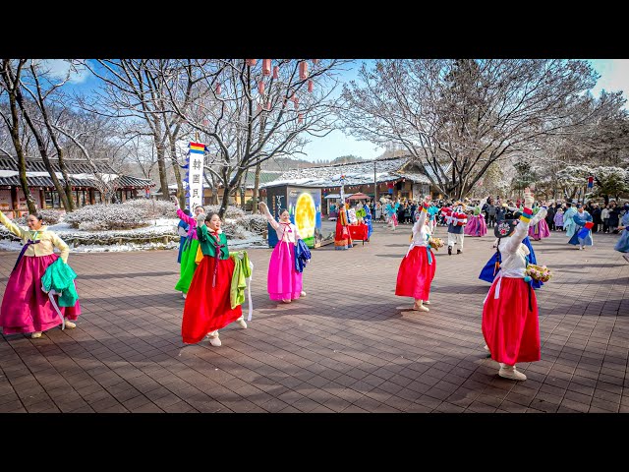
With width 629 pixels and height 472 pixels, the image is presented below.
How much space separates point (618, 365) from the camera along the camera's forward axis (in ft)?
13.0

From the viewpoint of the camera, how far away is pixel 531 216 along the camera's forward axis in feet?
11.1

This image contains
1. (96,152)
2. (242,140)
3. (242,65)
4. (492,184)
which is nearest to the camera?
(242,65)

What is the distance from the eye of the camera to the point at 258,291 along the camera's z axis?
24.0ft

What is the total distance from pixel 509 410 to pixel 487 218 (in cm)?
2129

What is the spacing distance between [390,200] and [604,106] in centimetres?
1600

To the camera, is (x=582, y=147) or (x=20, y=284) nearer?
(x=20, y=284)

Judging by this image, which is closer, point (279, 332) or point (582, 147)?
point (279, 332)

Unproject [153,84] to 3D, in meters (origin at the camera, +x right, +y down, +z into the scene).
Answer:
(-5.98, -5.65, 13.02)

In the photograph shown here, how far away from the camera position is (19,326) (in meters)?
4.69

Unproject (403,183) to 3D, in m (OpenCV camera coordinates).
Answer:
(8.74, -5.17, 34.38)

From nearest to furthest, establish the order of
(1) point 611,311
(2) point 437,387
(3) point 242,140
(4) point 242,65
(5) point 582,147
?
1. (2) point 437,387
2. (1) point 611,311
3. (4) point 242,65
4. (3) point 242,140
5. (5) point 582,147

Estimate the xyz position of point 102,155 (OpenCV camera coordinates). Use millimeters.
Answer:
(-16541, -6256, 27328)

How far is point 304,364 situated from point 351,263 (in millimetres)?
6794

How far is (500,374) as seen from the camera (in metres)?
3.68

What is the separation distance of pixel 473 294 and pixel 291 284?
3.63m

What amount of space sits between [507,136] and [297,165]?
164 ft

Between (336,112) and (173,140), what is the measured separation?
23.6ft

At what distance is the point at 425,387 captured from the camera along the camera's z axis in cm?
349

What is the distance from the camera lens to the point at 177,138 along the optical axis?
15.8m

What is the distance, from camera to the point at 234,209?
21125 mm

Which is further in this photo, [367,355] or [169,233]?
[169,233]

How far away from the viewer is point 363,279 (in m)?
8.34
